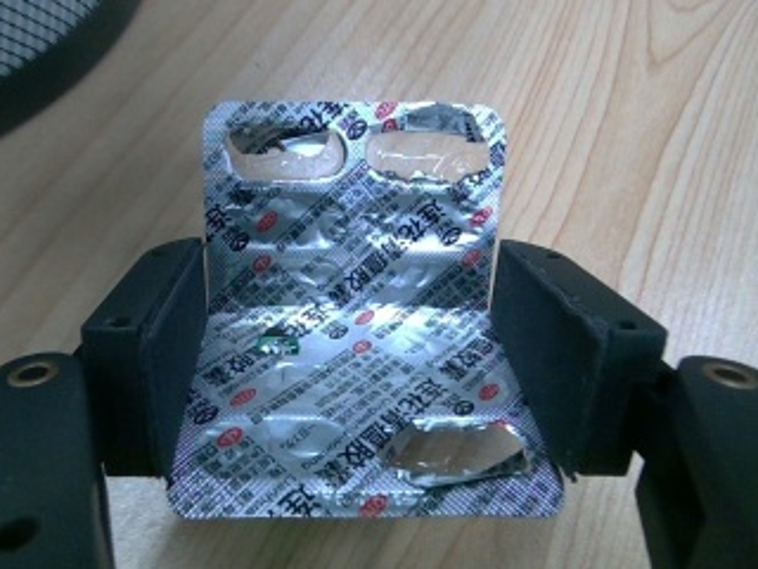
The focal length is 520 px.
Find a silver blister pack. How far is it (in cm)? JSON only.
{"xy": [356, 413], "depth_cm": 7.6}
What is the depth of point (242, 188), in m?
0.088
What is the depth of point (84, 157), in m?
0.138
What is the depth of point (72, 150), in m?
0.139
